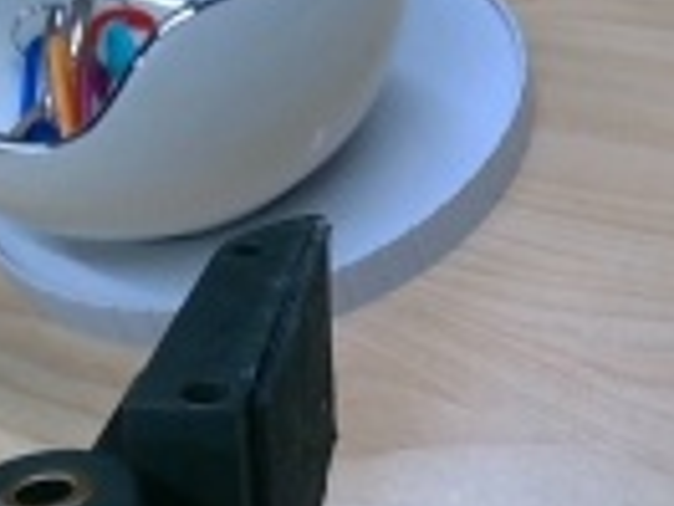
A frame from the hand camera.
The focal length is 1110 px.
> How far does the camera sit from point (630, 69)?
32.6 cm
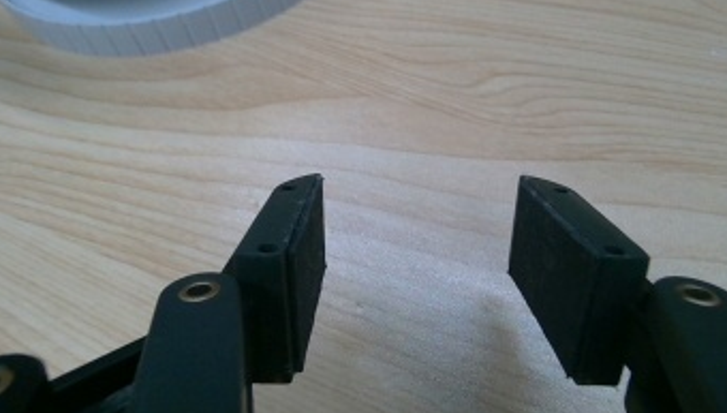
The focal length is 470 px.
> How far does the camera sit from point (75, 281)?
13.7 cm
